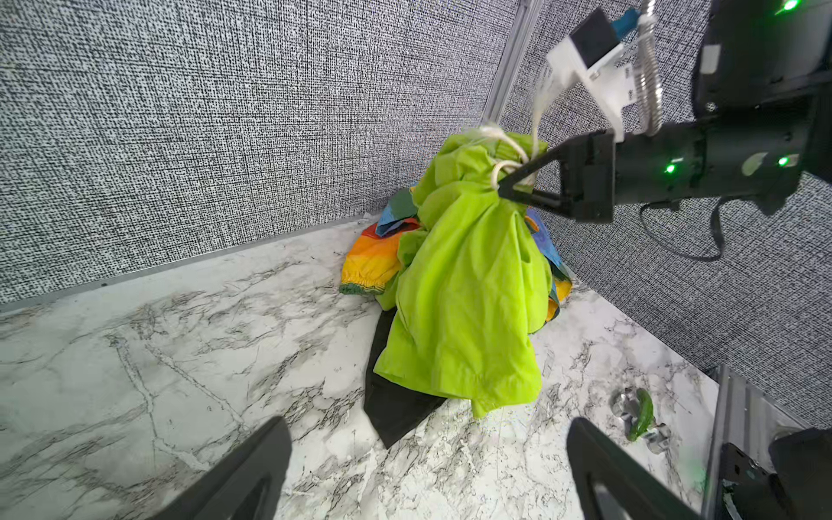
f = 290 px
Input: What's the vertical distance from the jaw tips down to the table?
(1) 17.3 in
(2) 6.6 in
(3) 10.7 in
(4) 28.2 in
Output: (3)
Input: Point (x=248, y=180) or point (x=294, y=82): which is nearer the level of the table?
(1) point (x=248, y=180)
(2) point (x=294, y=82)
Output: (1)
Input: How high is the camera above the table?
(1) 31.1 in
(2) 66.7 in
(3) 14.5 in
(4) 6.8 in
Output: (3)
